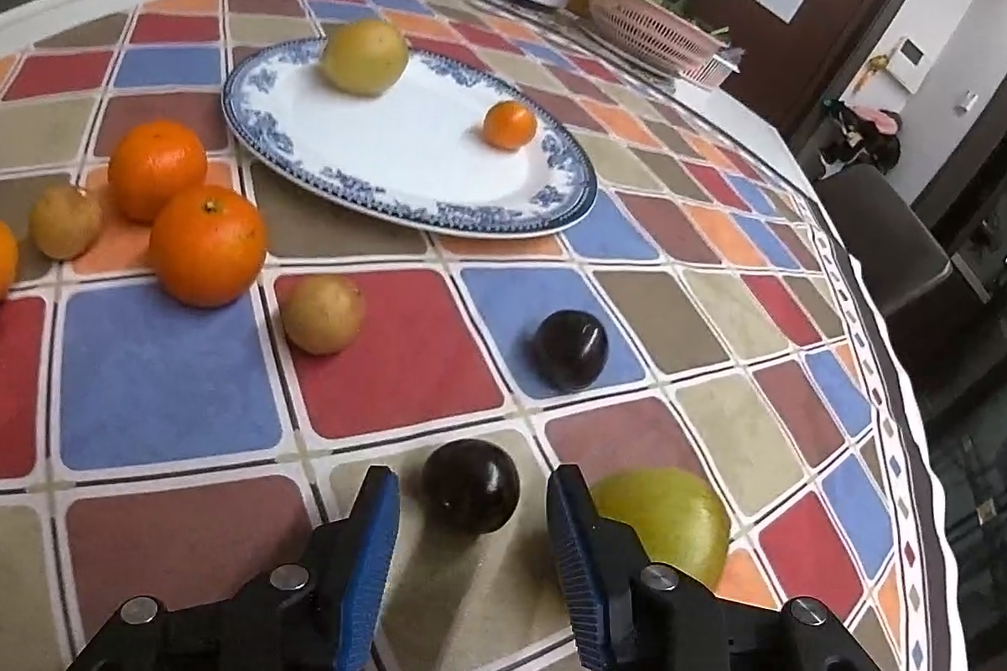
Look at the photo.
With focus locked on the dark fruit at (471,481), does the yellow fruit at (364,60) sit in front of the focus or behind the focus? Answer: behind the focus
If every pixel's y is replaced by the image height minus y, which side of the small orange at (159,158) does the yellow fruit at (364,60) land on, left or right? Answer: right
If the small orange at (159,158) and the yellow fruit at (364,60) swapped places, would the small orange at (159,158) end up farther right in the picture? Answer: yes
